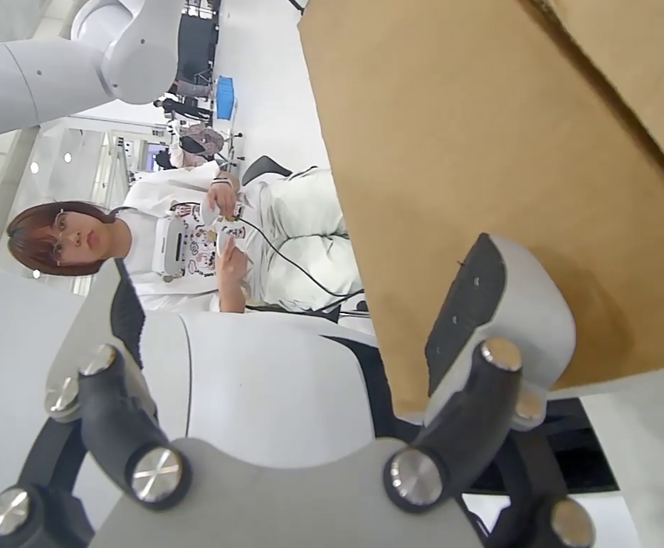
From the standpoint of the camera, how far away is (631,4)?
8.1 centimetres

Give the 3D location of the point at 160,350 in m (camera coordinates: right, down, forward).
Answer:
(-0.139, 0.062, 0.266)

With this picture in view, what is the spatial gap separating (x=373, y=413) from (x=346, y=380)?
0.046 m

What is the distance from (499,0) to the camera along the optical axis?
116 mm

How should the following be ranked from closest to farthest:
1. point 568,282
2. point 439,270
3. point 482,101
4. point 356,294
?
point 568,282 → point 482,101 → point 439,270 → point 356,294

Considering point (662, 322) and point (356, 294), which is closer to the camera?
point (662, 322)

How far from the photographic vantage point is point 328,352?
0.347 meters

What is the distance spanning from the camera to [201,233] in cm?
96.3

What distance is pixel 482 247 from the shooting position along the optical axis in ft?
0.335

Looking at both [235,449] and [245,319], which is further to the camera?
[245,319]

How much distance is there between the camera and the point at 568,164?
101mm

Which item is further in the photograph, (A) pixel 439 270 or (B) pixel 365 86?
(B) pixel 365 86

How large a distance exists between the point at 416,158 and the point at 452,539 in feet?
0.459

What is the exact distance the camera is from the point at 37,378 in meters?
0.205

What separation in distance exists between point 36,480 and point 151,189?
1.040 meters

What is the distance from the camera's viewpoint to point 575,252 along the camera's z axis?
10.1 centimetres

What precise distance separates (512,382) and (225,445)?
0.778 ft

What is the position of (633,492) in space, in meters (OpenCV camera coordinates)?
(0.195, 0.141, 0.226)

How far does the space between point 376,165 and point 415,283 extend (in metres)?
0.068

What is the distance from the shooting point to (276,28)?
2.721m

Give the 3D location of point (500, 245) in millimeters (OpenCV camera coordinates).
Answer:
(47, -8, 98)

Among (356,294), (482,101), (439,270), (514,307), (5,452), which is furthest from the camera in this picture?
(356,294)

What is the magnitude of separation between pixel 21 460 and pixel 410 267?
25.3cm
